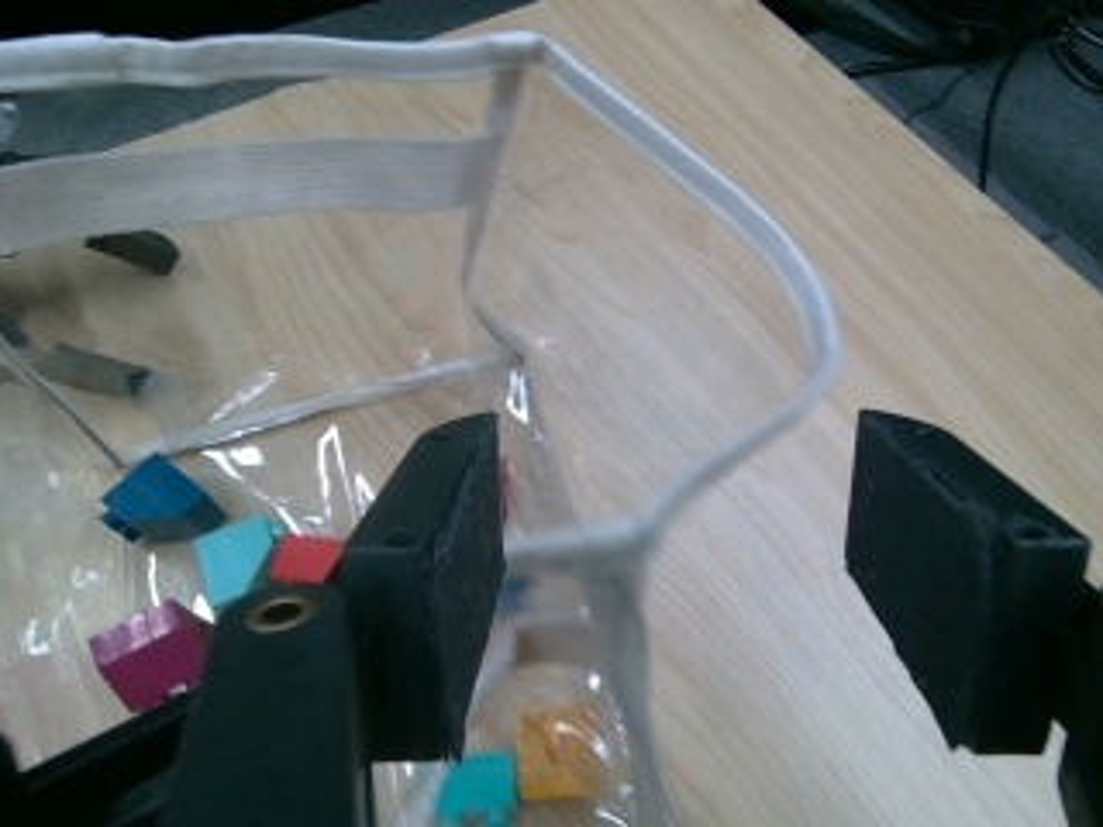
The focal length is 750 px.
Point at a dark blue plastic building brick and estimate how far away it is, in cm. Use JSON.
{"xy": [163, 508], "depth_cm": 31.1}
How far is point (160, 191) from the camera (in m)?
0.244
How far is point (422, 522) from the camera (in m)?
0.074
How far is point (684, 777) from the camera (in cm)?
30.3
